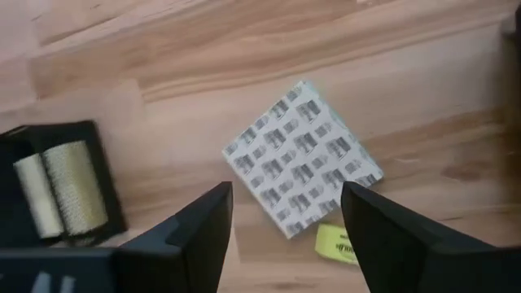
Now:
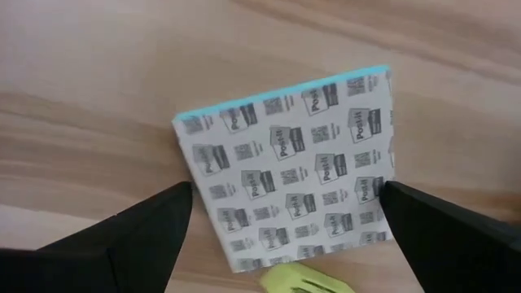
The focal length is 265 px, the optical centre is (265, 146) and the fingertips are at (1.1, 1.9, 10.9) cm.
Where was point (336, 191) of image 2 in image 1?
[318, 157]
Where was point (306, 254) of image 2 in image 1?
[326, 209]
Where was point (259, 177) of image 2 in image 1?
[271, 165]
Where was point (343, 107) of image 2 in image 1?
[292, 108]
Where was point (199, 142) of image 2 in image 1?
[235, 157]
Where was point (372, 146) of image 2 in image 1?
[321, 121]
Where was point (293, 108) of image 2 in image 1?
[269, 120]
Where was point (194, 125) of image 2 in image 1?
[231, 149]
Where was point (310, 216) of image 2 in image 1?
[313, 180]
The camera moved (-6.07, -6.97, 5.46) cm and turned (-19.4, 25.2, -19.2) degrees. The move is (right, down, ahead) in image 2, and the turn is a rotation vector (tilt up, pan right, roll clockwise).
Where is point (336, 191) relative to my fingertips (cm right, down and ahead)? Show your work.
Match in image 1: (318, 157)
Lens distortion: small
Without the rotation = (318, 157) rotated by (19.4, -25.2, 19.2) degrees = (209, 62)
Parallax in y = 62 − 191 = -129 px
Pixels from centre = 62 − 146 = -84 px
Depth = (focal length × move down − pixels from centre × move ahead) ÷ parallax = (265 × (-6.97) − (-84) × 5.46) ÷ (-129) = (-1847.05 − (-458.64)) ÷ (-129) = -1388.41 ÷ (-129) = 10.8 cm
Right of the camera = (x − centre x) × depth ÷ focal length = (336 − 265) × 10.8 ÷ 265 = 2.9 cm
Down from the camera = (y − centre y) × depth ÷ focal length = (191 − 146) × 10.8 ÷ 265 = 1.8 cm
From the fingertips = (right, down, depth) − fingertips = (2.9, 1.8, 10.8) − (1.1, 1.9, 10.9) = (1.8, -0.1, -0.1) cm
Between the fingers? yes
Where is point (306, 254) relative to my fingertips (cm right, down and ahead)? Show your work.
Match in image 1: (326, 209)
Lens distortion: small
Without the rotation = (326, 209) rotated by (19.4, -25.2, 19.2) degrees = (200, 115)
Parallax in y = 115 − 254 = -139 px
Pixels from centre = 115 − 146 = -31 px
Depth = (focal length × move down − pixels from centre × move ahead) ÷ parallax = (265 × (-6.97) − (-31) × 5.46) ÷ (-139) = (-1847.05 − (-169.26)) ÷ (-139) = -1677.79 ÷ (-139) = 12.1 cm
Right of the camera = (x − centre x) × depth ÷ focal length = (306 − 265) × 12.1 ÷ 265 = 1.9 cm
Down from the camera = (y − centre y) × depth ÷ focal length = (254 − 146) × 12.1 ÷ 265 = 4.9 cm
From the fingertips = (right, down, depth) − fingertips = (1.9, 4.9, 12.1) − (1.1, 1.9, 10.9) = (0.8, 3.0, 1.2) cm
Between the fingers? no
